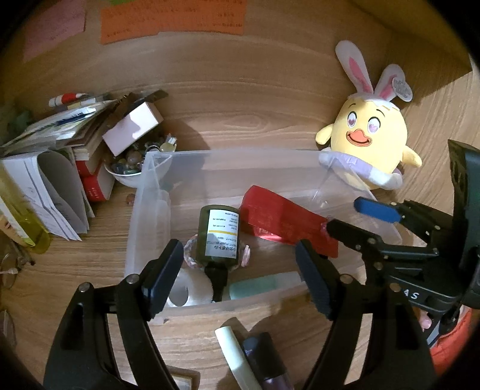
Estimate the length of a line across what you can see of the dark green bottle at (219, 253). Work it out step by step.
Real span ≈ 3.7 cm
Edge pixels: (196, 252), (238, 254)
Apparent span = sqrt((238 - 196)^2 + (254 - 252)^2) = 42 px
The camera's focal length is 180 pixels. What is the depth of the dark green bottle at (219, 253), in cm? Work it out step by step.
Depth = focal length * real span / apparent span = 180 * 3.7 / 42 = 15.9 cm
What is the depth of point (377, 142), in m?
0.22
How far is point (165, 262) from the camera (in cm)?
8.4
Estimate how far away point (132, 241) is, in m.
0.11
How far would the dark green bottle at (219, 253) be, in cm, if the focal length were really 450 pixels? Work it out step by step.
Depth = focal length * real span / apparent span = 450 * 3.7 / 42 = 39.6 cm
